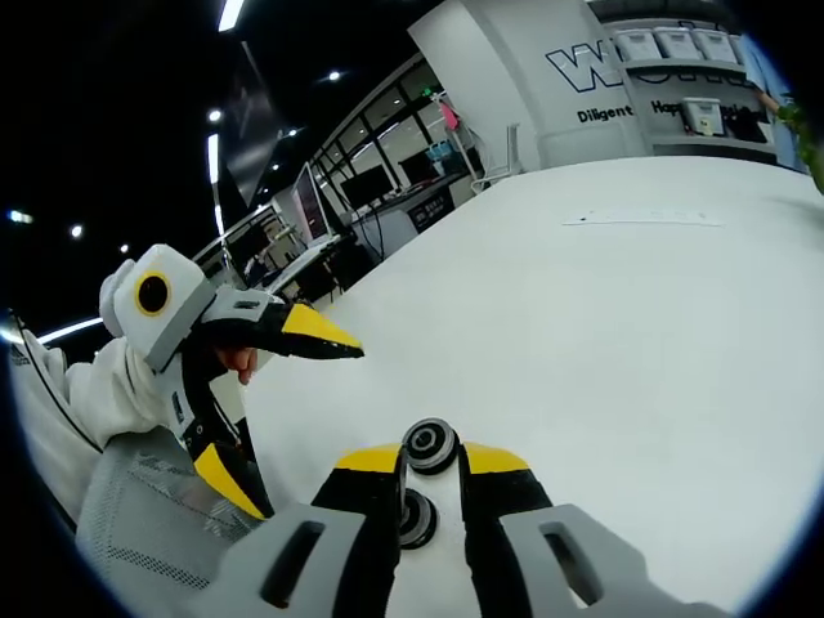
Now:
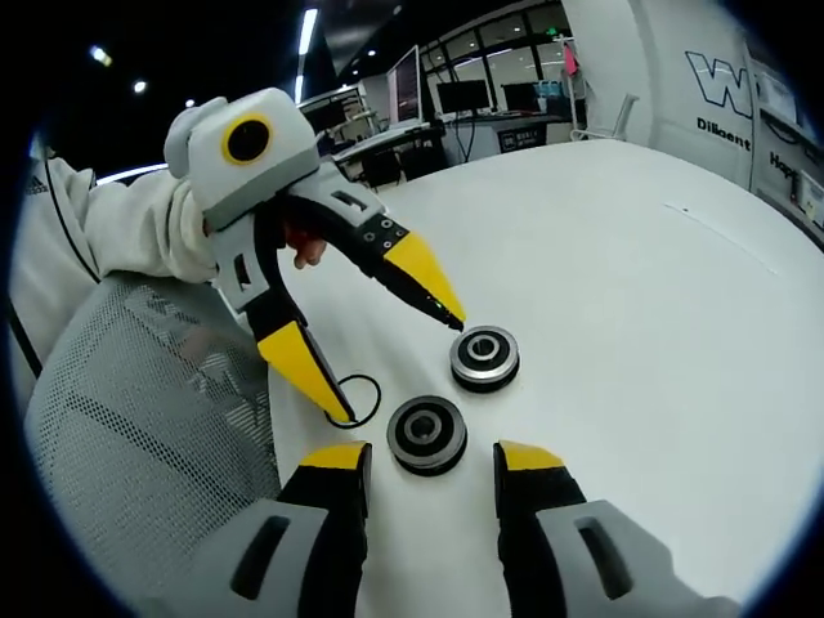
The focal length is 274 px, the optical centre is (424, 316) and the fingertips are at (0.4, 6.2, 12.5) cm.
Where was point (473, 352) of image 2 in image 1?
[417, 446]
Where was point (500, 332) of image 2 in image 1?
[436, 422]
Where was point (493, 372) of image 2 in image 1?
[438, 454]
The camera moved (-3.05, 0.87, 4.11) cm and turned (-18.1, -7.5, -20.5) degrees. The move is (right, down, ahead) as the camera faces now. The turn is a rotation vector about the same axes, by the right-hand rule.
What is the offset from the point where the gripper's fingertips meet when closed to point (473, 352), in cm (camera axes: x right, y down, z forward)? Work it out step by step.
Match in image 1: (417, 446)
Lens distortion: too large to triangulate
Depth ~ 15.9 cm
Right of the camera = (x - centre x) * depth / focal length = (473 - 424) * 15.9 / 274 = 2.8 cm
Down from the camera = (y - centre y) * depth / focal length = (352 - 316) * 15.9 / 274 = 2.1 cm
Offset = (right, down, depth) - fingertips = (2.8, 2.1, 15.9) - (0.4, 6.2, 12.5) = (2.4, -4.1, 3.4) cm
Between the fingers? no
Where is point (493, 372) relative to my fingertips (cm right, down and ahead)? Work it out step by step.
Match in image 1: (438, 454)
Lens distortion: too large to triangulate
Depth ~ 14.8 cm
Right of the camera ~ 3.9 cm
Down from the camera ~ 3.1 cm
Offset = (right, down, depth) - fingertips = (3.9, 3.1, 14.8) - (0.4, 6.2, 12.5) = (3.5, -3.1, 2.3) cm
Between the fingers? no
